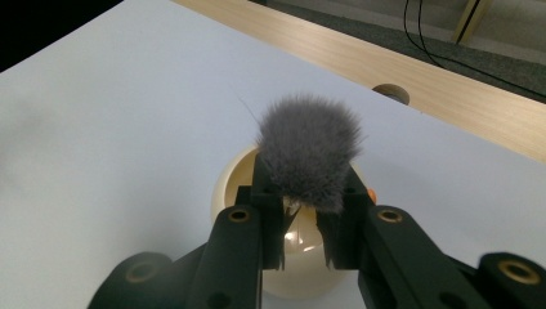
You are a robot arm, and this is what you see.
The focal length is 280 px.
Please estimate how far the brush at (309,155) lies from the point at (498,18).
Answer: Between the brush at (309,155) and the point at (498,18), the distance is 155.8 centimeters.
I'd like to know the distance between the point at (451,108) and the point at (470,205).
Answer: The segment joining the point at (451,108) and the point at (470,205) has a length of 13.4 centimeters.
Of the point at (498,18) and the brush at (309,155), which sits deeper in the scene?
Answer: Seen from the camera, of the point at (498,18) and the brush at (309,155) the further one is the point at (498,18).
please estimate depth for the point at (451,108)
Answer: The point at (451,108) appears at a camera distance of 33.2 centimeters.
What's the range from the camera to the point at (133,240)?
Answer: The photo places the point at (133,240) at a depth of 27.6 centimeters.
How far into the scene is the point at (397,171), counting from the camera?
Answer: The point at (397,171) is at a depth of 27.8 centimeters.
